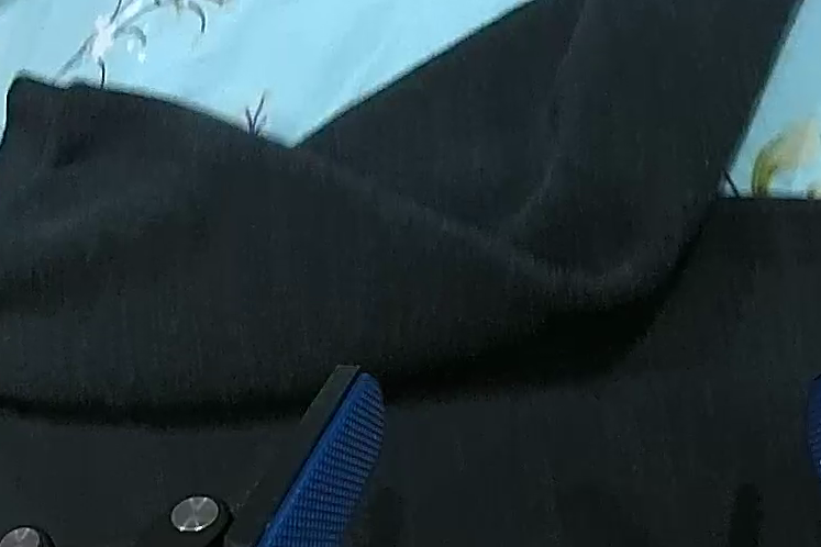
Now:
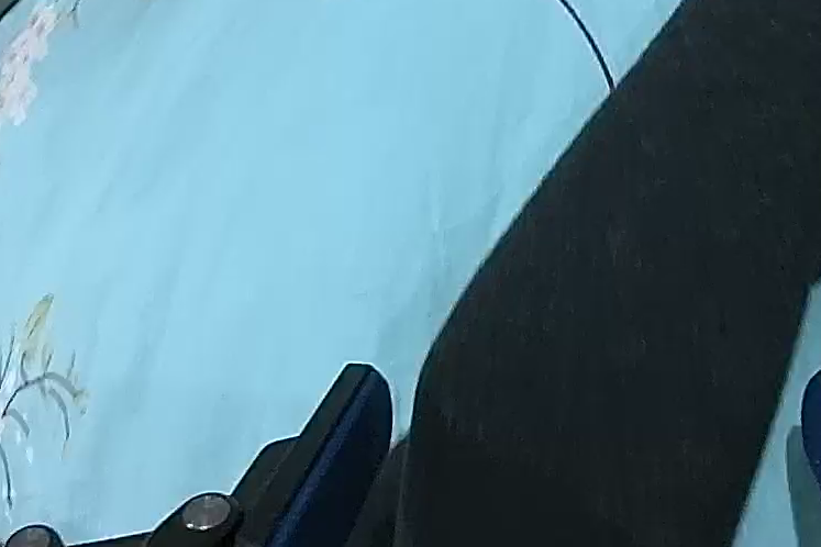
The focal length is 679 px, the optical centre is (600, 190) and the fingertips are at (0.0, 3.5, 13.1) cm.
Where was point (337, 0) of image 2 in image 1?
out of view
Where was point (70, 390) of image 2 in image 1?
[216, 0]
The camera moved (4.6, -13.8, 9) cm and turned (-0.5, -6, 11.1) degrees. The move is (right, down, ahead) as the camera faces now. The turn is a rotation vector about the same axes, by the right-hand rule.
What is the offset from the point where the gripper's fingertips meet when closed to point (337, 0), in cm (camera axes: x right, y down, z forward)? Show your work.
In image 1: out of view, so can't triangulate
Estimated depth ≈ 22.4 cm
Right of the camera ≈ -9.4 cm
Down from the camera ≈ -6.8 cm
From the fingertips = (right, down, depth) - fingertips = (-9.4, -6.8, 22.4) - (0.0, 3.5, 13.1) = (-9.4, -10.3, 9.3) cm
Is that point where the fingertips would close? no
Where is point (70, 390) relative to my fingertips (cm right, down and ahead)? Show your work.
In image 1: (216, 0)
Lens distortion: too large to triangulate
Estimated depth ≈ 19.8 cm
Right of the camera ≈ -20.9 cm
Down from the camera ≈ 7.9 cm
From the fingertips = (right, down, depth) - fingertips = (-20.9, 7.9, 19.8) - (0.0, 3.5, 13.1) = (-20.9, 4.4, 6.7) cm
Is that point where the fingertips would close? no
